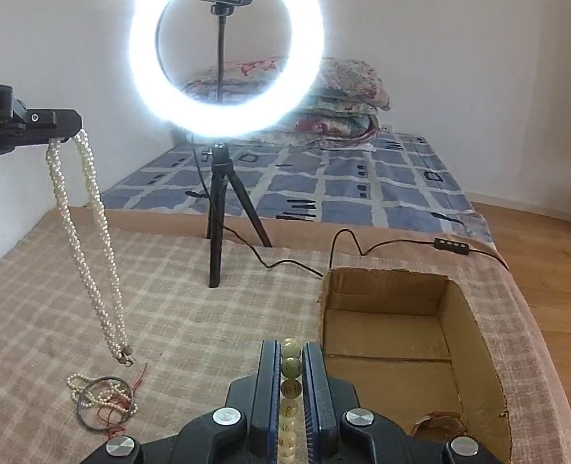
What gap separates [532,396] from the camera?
0.283 m

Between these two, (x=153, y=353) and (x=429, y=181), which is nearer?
(x=153, y=353)

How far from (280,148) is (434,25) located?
0.973m

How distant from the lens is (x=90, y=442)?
0.253m

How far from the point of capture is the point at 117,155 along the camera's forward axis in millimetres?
941

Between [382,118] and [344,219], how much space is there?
105.1 cm

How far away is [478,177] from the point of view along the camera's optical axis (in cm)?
157.8

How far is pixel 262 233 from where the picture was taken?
57.2 cm

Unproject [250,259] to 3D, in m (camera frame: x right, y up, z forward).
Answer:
(-0.056, -0.044, 0.546)

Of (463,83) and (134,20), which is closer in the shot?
(134,20)

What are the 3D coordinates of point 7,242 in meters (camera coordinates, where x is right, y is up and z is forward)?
(-0.598, -0.009, 0.561)

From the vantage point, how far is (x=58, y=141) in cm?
18.3

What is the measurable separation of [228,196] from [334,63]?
0.633 meters

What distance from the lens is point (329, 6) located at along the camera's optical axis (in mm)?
1338

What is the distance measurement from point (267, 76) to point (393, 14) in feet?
2.511

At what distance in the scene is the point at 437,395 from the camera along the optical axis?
309 millimetres

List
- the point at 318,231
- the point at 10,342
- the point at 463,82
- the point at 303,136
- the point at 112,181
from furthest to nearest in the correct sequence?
the point at 463,82 → the point at 303,136 → the point at 112,181 → the point at 318,231 → the point at 10,342

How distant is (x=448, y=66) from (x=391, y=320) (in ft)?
4.757

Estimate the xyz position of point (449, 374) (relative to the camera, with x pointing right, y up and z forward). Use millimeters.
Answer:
(187, -158, 333)

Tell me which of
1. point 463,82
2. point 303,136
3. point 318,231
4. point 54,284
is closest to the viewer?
point 54,284

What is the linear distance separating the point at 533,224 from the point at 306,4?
1.693 m

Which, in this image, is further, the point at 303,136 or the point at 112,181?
the point at 303,136

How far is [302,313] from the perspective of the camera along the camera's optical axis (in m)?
0.437
